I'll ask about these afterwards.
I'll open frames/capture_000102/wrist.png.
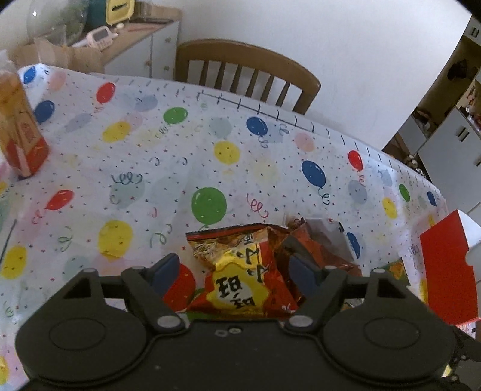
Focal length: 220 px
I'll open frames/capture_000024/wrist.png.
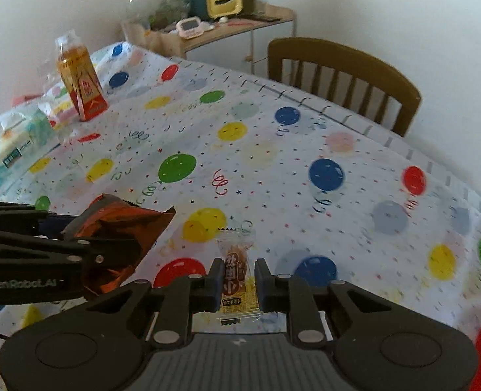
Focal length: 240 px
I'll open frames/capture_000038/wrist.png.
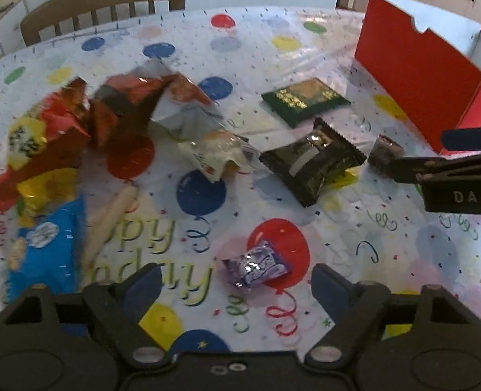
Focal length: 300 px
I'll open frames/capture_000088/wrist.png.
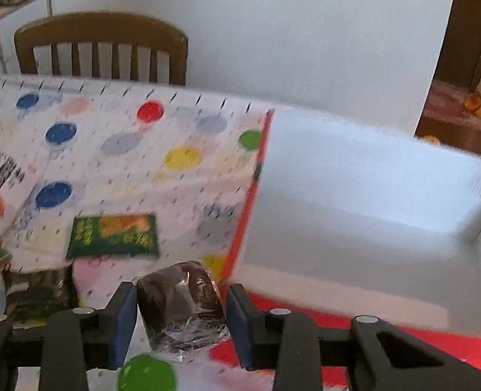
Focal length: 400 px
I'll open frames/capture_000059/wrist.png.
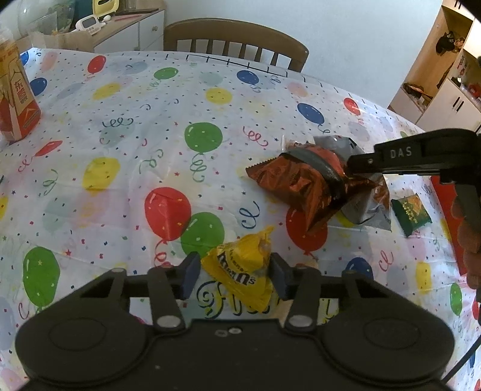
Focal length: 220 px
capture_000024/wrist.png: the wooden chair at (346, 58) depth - 53.7 cm.
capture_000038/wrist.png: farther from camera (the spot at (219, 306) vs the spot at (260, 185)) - The spot at (260, 185).
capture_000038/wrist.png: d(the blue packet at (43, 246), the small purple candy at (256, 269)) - 13.0 cm.
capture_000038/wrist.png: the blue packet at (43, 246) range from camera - 14.7 cm.
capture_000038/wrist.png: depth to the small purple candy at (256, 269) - 18.2 cm.
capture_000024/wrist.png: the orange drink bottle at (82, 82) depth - 34.6 cm.
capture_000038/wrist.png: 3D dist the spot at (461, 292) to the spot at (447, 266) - 2.5 cm.
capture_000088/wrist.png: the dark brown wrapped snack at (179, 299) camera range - 13.4 cm.
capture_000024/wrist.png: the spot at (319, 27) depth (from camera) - 79.7 cm.
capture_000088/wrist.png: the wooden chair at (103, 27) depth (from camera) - 82.9 cm.
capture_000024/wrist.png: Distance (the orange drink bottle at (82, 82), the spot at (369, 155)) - 48.9 cm.
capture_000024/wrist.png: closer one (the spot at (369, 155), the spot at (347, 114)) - The spot at (369, 155).
